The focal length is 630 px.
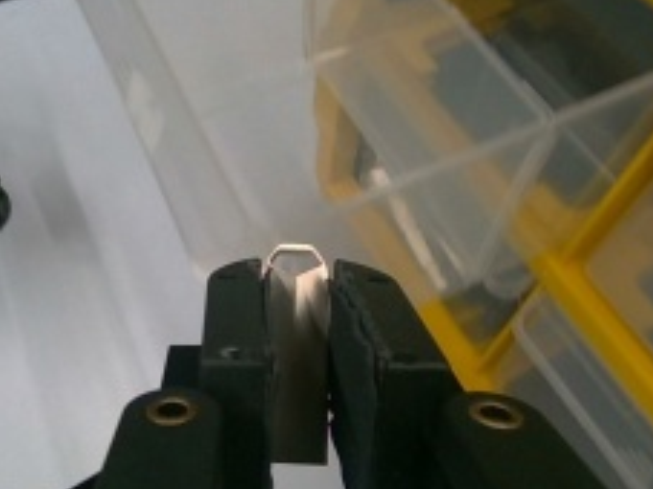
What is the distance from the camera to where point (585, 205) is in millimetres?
184

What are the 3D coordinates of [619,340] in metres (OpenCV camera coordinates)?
(0.085, 0.029, 0.198)

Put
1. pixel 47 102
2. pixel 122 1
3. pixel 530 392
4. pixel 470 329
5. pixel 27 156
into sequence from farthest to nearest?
pixel 47 102 > pixel 27 156 > pixel 470 329 > pixel 530 392 > pixel 122 1

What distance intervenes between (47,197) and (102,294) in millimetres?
79

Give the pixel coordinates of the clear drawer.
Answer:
(202, 104)

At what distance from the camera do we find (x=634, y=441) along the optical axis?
0.665 feet

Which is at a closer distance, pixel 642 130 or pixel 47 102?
pixel 642 130

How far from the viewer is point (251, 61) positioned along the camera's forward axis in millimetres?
259

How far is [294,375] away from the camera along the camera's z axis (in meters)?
0.091

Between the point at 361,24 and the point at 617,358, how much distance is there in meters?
0.132

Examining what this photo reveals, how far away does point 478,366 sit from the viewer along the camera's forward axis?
0.948ft

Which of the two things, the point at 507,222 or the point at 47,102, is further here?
the point at 47,102

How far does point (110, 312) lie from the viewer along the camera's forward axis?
0.319 m

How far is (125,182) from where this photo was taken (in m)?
0.366

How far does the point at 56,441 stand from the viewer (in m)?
0.280

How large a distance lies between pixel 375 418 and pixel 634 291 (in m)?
0.146

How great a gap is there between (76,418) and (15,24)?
307 millimetres

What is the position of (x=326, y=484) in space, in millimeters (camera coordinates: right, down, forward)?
(-1, 109, 283)
